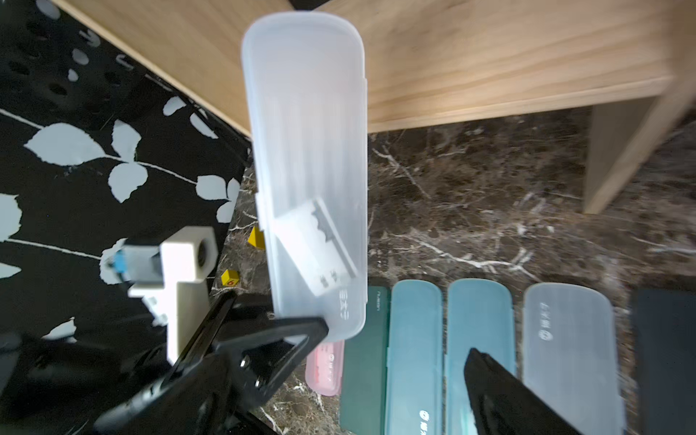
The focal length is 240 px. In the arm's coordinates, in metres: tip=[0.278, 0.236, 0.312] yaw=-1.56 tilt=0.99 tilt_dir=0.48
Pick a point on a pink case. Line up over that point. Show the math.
Pink case: at (322, 373)
Going straight down, the gripper lands at: (472, 339)
Error right in the image ≈ -0.245 m
Error up in the image ≈ -0.058 m
Image right, in the arm's axes = (cos(yaw), sin(yaw)) = (cos(-1.56), sin(-1.56)) = (0.011, -1.000)
Image up, in the arm's axes = (-sin(yaw), cos(yaw)) = (1.000, 0.011)
Move = error right × image right + error up × image up = -0.245 × (0.011, -1.000) + (-0.058) × (1.000, 0.011) = (-0.061, 0.244) m
Target = tip + move = (0.278, 0.236) + (-0.061, 0.244) = (0.217, 0.480) m
Length of the move = √((-0.061)² + 0.244²) = 0.252 m
Lined up before the move (within 0.02 m)? 0.252 ≥ 0.02, so no
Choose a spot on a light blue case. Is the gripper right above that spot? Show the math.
Light blue case: at (414, 352)
Going straight down, the gripper lands at: (472, 339)
Error right in the image ≈ -0.079 m
Error up in the image ≈ -0.018 m
Image right, in the arm's axes = (cos(yaw), sin(yaw)) = (cos(-1.56), sin(-1.56)) = (0.011, -1.000)
Image up, in the arm's axes = (-sin(yaw), cos(yaw)) = (1.000, 0.011)
Move = error right × image right + error up × image up = -0.079 × (0.011, -1.000) + (-0.018) × (1.000, 0.011) = (-0.019, 0.079) m
Target = tip + move = (0.278, 0.236) + (-0.019, 0.079) = (0.259, 0.315) m
Length of the move = √((-0.019)² + 0.079²) = 0.081 m
Lined up (within 0.02 m)? 0.081 ≥ 0.02, so no
